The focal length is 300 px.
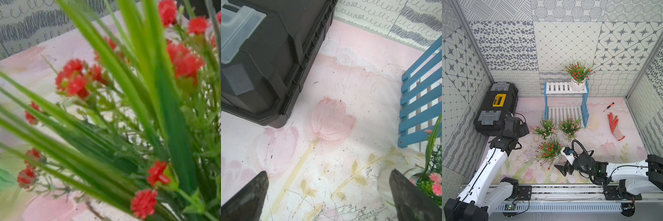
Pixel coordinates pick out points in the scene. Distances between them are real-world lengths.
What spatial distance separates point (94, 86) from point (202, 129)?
0.132 feet

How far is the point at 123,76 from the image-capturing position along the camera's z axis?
9.2 centimetres

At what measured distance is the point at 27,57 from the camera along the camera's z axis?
0.521 metres

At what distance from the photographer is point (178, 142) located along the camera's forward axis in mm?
84

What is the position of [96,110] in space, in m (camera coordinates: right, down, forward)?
(-0.004, 0.000, 0.109)

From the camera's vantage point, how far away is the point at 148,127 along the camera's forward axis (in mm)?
93

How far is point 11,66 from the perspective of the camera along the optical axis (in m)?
0.515

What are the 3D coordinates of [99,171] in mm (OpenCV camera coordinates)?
(-3, 20, 108)

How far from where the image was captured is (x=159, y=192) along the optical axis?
0.307 ft

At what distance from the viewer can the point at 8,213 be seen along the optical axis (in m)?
0.292

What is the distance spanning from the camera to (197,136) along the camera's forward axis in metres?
0.090

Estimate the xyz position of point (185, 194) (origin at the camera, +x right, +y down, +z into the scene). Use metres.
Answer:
(0.023, 0.025, 0.090)

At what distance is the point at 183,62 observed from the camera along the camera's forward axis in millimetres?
84
